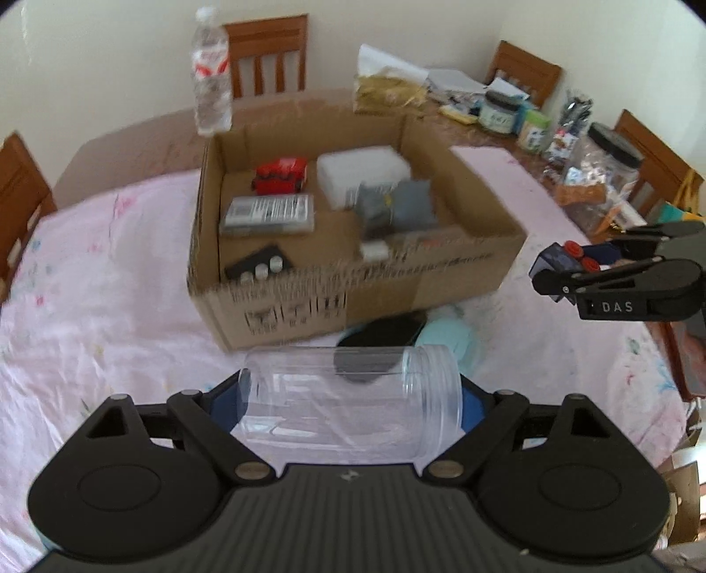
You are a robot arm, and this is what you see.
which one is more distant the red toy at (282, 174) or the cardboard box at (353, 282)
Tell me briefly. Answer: The red toy, I'd say.
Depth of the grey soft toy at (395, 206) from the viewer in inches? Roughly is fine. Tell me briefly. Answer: 11 inches.
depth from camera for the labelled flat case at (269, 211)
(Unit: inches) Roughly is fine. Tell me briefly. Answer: Estimated at 12 inches.
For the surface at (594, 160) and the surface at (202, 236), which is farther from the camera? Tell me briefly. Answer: My answer is the surface at (594, 160).
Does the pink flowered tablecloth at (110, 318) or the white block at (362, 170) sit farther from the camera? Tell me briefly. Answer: The white block, it's more distant.
